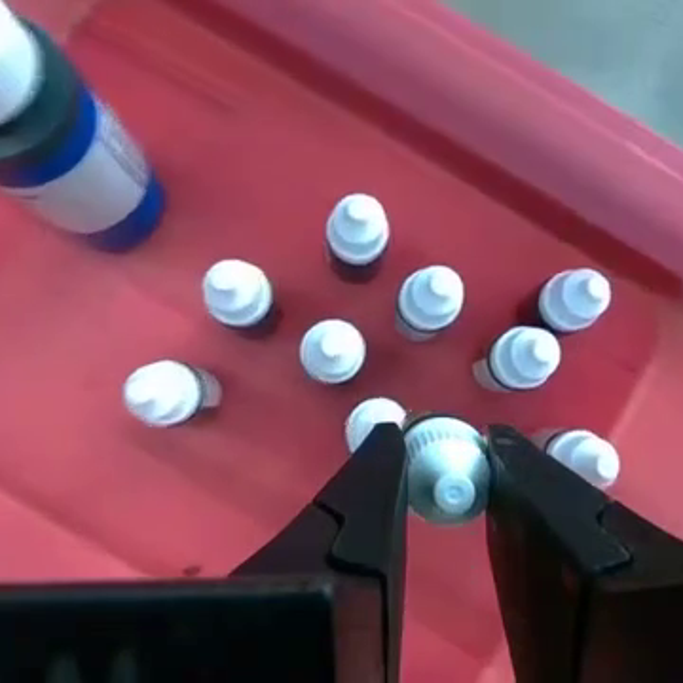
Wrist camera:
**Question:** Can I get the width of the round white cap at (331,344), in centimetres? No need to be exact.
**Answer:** About 2 centimetres

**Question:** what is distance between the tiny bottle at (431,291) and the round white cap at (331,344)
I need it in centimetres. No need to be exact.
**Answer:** About 3 centimetres

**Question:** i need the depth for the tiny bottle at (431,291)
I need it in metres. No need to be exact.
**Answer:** About 0.16 metres

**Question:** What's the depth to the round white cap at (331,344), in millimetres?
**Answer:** About 161 millimetres

